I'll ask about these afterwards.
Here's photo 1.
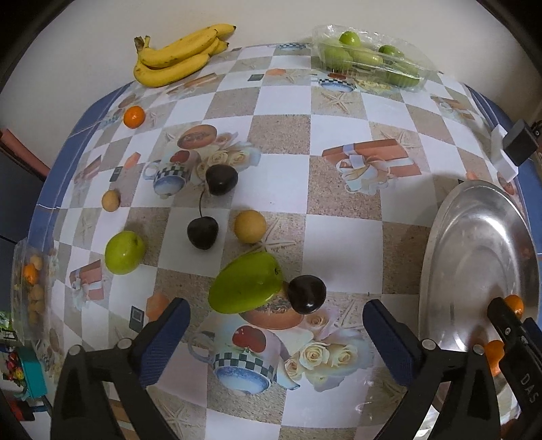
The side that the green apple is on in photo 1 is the left.
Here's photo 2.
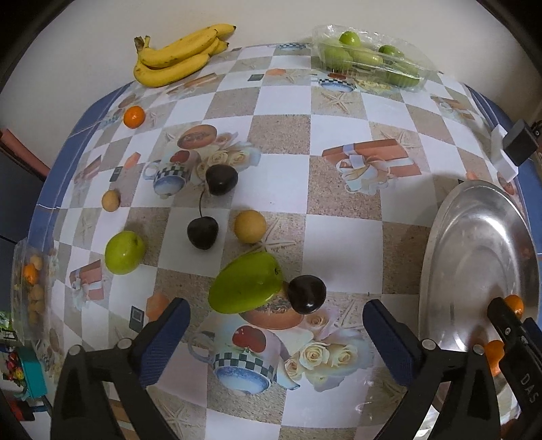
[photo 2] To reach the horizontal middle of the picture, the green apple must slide right.
